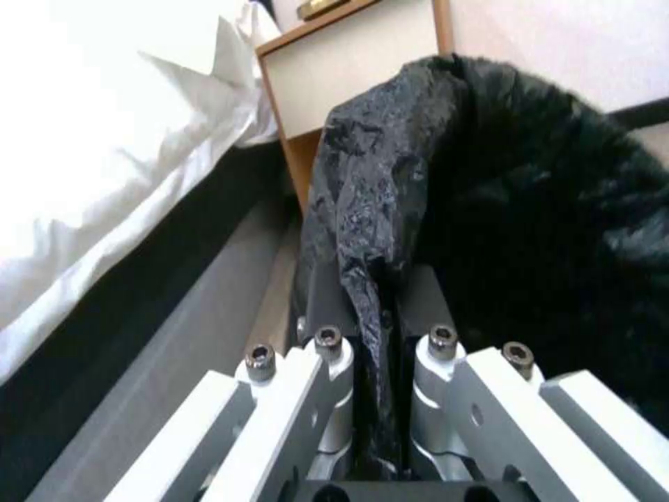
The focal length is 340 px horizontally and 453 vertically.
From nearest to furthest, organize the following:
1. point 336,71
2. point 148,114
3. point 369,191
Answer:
point 369,191 → point 148,114 → point 336,71

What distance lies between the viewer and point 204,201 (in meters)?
0.676

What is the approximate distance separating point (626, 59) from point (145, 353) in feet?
3.765

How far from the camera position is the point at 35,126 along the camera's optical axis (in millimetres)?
389

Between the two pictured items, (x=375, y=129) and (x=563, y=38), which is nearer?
(x=375, y=129)

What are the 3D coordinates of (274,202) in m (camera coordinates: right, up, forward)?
(-0.185, 0.116, 1.020)

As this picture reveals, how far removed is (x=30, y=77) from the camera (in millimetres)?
402

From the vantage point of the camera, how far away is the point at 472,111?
0.487 ft

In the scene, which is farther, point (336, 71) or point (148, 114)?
point (336, 71)

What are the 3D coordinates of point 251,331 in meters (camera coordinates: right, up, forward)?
(-0.200, -0.138, 0.810)

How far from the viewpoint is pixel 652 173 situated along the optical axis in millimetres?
185

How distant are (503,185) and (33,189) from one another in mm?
468

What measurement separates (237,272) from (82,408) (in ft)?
1.221

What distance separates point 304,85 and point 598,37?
0.719m

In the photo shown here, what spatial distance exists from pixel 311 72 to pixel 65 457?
63.5 cm

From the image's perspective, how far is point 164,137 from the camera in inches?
20.61

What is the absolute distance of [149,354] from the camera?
0.540 m

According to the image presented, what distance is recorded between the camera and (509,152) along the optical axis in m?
0.174

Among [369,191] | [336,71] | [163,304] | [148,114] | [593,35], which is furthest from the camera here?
[593,35]

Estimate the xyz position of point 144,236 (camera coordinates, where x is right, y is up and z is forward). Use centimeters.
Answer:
(-28.5, 1.9, 50.4)

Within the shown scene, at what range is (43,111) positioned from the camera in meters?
0.400

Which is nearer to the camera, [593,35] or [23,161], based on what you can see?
[23,161]

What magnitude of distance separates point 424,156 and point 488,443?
0.066 metres
